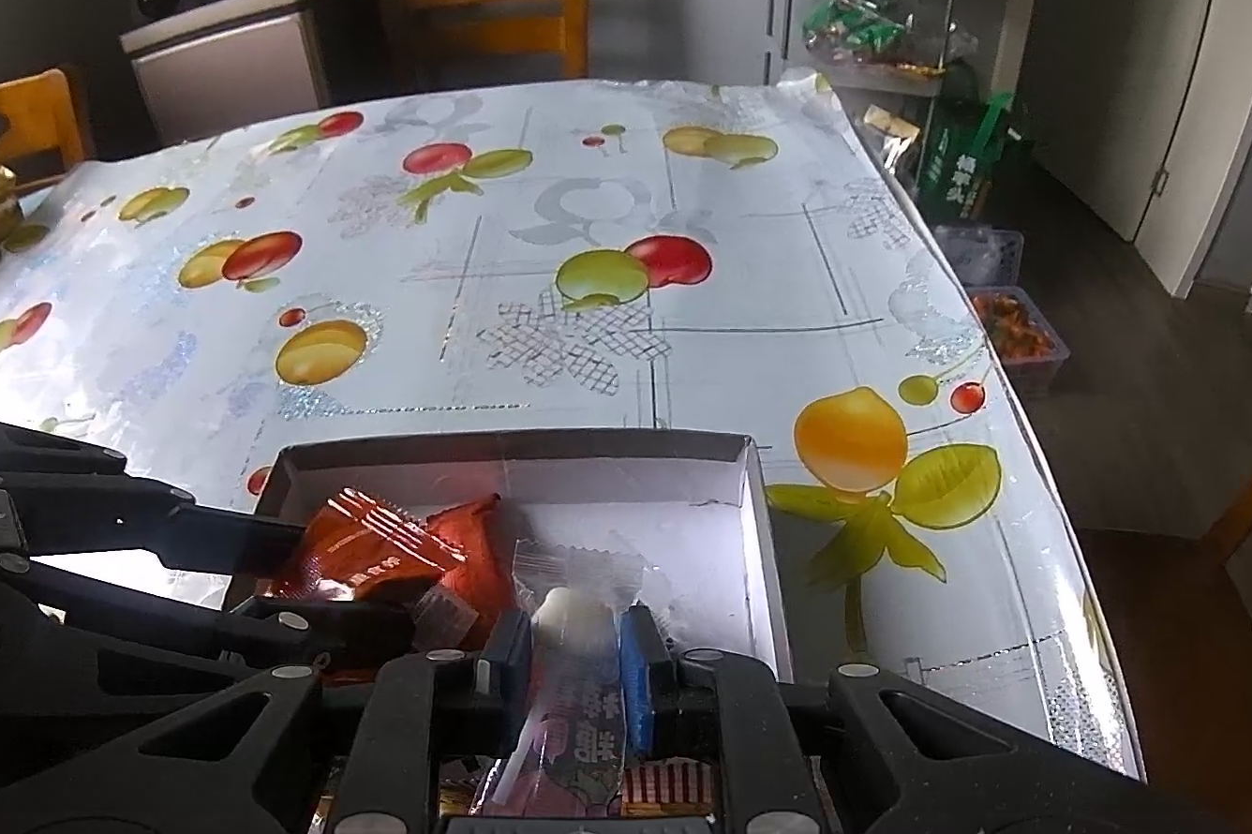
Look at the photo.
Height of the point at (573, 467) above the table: 2 centimetres
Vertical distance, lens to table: 24 centimetres
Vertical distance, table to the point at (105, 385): 0 centimetres
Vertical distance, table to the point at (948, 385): 2 centimetres
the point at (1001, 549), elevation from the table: 2 centimetres
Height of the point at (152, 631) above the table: 14 centimetres
